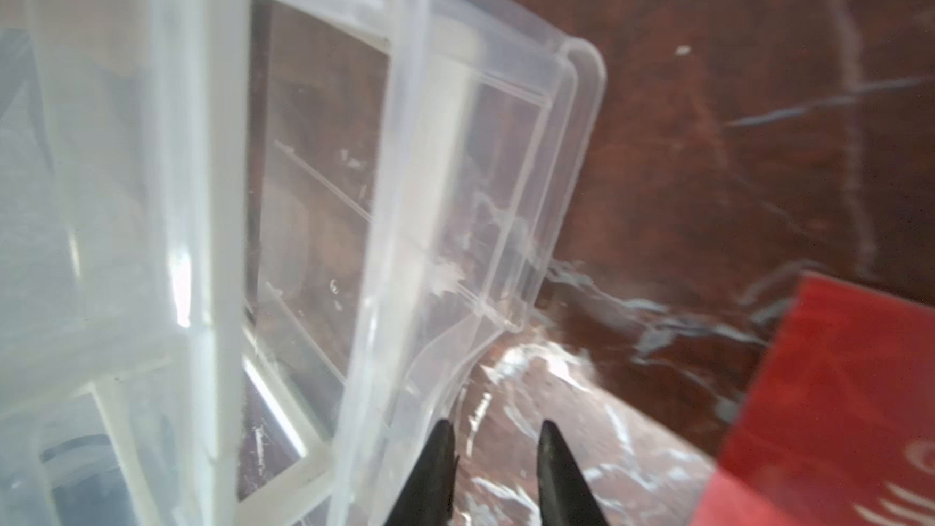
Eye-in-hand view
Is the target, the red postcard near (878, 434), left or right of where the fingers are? right
